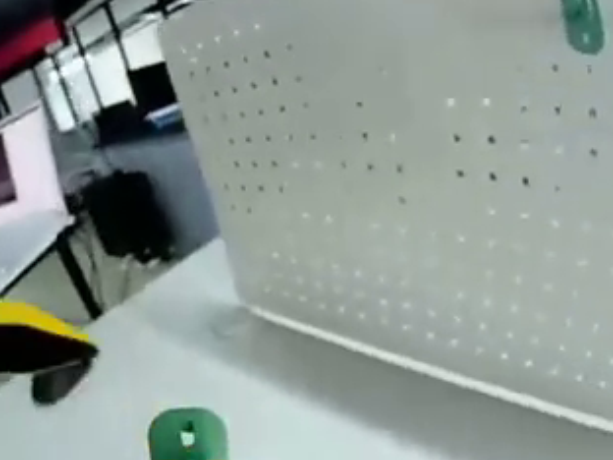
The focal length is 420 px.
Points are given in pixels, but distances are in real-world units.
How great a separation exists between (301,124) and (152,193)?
2459mm

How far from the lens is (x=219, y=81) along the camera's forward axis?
389 mm

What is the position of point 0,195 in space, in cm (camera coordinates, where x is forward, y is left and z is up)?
(72.5, 65.0, 9.2)

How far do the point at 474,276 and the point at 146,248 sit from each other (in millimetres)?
2591

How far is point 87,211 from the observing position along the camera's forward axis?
291.1 centimetres

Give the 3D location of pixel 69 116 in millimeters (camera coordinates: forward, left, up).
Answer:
(4811, 3069, 1616)

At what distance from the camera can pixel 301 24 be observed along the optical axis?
30.9 cm

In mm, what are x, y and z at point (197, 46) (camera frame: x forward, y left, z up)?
(380, 98, 187)

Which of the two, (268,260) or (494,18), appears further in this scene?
(268,260)

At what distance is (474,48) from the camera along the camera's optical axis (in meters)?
0.245

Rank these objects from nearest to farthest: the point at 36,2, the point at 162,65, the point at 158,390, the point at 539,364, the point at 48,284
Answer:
the point at 539,364 < the point at 158,390 < the point at 36,2 < the point at 48,284 < the point at 162,65

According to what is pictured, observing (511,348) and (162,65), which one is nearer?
(511,348)

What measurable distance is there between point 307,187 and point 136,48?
503.5 centimetres

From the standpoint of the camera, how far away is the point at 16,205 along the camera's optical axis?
719 mm

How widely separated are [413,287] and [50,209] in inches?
27.01

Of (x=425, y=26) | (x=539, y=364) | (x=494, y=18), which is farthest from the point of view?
(x=539, y=364)

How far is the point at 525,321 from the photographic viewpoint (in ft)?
1.009

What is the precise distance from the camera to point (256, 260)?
19.22 inches

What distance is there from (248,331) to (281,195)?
191 mm

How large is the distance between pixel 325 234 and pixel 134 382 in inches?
11.26

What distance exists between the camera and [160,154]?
7.957ft

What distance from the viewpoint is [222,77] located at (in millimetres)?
382
